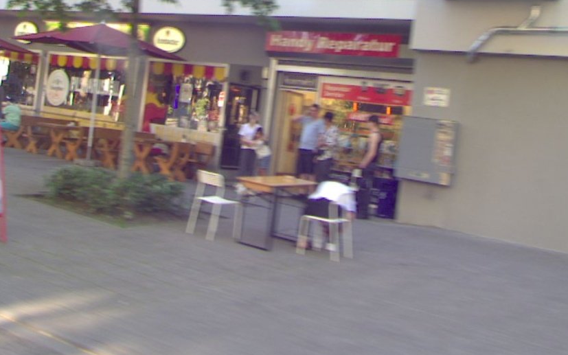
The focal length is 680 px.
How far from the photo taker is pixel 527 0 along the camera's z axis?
34.5 feet

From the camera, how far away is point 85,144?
1597 centimetres

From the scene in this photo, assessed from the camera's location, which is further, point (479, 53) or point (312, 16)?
point (312, 16)

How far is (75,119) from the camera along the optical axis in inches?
701

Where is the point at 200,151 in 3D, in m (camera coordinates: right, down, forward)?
(-1.91, -0.58, 15.34)

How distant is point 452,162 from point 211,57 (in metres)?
6.50

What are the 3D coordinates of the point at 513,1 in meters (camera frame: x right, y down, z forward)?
(3.62, -2.68, 10.65)

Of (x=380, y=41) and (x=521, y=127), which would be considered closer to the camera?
(x=521, y=127)

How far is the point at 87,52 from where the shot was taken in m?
16.2

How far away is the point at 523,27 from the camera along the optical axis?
1030 centimetres

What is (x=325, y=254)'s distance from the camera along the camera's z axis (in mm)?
8328

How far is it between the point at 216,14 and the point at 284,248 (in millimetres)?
7120

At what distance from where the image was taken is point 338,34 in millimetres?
13185

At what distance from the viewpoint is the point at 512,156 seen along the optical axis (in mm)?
10886

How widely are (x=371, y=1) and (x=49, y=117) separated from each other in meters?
10.3

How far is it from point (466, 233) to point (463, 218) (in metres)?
0.22

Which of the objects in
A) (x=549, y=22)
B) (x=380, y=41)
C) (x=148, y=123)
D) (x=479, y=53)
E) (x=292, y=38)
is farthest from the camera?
(x=148, y=123)

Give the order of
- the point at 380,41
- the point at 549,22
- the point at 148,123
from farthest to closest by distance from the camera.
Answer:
the point at 148,123
the point at 380,41
the point at 549,22

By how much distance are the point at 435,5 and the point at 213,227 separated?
5.37 meters

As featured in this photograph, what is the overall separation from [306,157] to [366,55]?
7.44ft

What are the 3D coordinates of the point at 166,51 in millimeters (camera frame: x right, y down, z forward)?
(-2816, -2903, 15960)

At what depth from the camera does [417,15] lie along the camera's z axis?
1149cm

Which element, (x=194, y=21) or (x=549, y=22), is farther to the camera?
(x=194, y=21)
